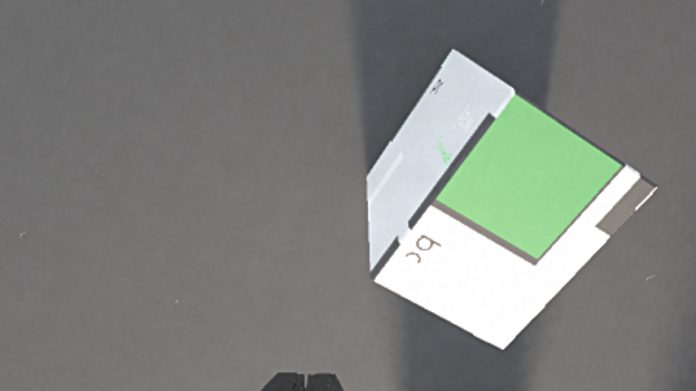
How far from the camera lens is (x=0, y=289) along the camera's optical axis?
0.241m

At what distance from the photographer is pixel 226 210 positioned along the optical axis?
221 millimetres

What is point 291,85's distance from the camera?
0.197 m

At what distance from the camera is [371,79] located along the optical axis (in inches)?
7.70

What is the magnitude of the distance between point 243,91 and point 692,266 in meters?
0.223

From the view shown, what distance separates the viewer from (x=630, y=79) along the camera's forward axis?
19.3 centimetres

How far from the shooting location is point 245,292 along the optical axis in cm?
23.8

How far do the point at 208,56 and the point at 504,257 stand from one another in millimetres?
138

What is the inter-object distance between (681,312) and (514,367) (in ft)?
0.282

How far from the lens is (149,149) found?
0.210 m

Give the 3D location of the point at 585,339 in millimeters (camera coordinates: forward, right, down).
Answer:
(245, 122, 74)

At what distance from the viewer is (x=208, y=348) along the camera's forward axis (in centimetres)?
25.3

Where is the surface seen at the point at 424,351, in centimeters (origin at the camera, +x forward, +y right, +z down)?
(25.1, 4.0, 8.2)
